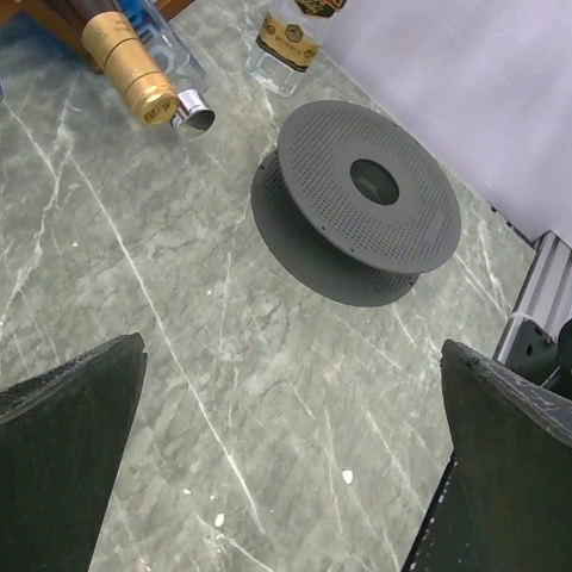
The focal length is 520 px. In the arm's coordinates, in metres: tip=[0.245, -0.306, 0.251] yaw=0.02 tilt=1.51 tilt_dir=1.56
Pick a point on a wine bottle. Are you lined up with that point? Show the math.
Wine bottle: at (111, 42)
Where the gripper would land if lowered straight down: (134, 508)
Gap right in the picture ≈ -0.087 m
Gap up in the picture ≈ 0.211 m
Picture right, in the arm's axes = (cos(yaw), sin(yaw)) = (cos(0.02), sin(0.02)) = (1.000, 0.020)
Picture up, in the arm's axes = (-sin(yaw), cos(yaw)) = (-0.020, 1.000)
Move = gap right × picture right + gap up × picture up = -0.087 × (1.000, 0.020) + 0.211 × (-0.020, 1.000) = (-0.091, 0.209) m
Target = tip + move = (0.245, -0.306) + (-0.091, 0.209) = (0.154, -0.097) m
Length of the move = √((-0.091)² + 0.209²) = 0.228 m
Lined up (within 0.02 m)? 0.228 ≥ 0.02, so no
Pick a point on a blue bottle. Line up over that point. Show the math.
Blue bottle: at (171, 54)
Where the gripper would land if lowered straight down: (134, 508)
Gap right in the picture ≈ -0.055 m (measured in the arm's xy plane; from this camera angle, the point appears right of the landing spot)
Gap up in the picture ≈ 0.307 m
Picture right, in the arm's axes = (cos(yaw), sin(yaw)) = (cos(0.02), sin(0.02)) = (1.000, 0.020)
Picture up, in the arm's axes = (-sin(yaw), cos(yaw)) = (-0.020, 1.000)
Move = gap right × picture right + gap up × picture up = -0.055 × (1.000, 0.020) + 0.307 × (-0.020, 1.000) = (-0.061, 0.306) m
Target = tip + move = (0.245, -0.306) + (-0.061, 0.306) = (0.184, 0.000) m
Length of the move = √((-0.061)² + 0.306²) = 0.312 m
Already lined up (within 0.02 m)? 0.312 ≥ 0.02, so no
